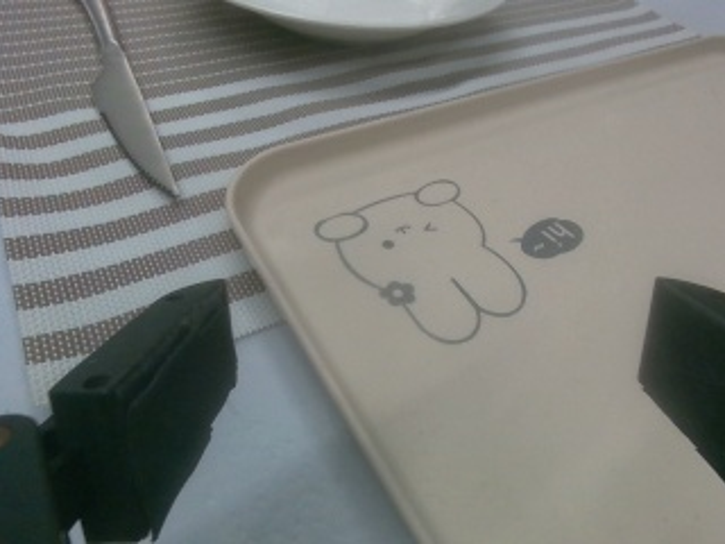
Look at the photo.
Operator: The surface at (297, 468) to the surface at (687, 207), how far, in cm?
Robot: Somewhere around 20.5 centimeters.
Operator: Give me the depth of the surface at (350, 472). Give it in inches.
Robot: Around 5.4 inches.
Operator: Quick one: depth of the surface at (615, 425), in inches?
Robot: Around 5.9 inches.
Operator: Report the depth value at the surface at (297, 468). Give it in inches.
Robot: Somewhere near 5.4 inches.
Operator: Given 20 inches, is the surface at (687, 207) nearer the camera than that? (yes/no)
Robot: Yes.
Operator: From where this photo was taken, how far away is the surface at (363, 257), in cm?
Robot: Roughly 18.4 centimeters.
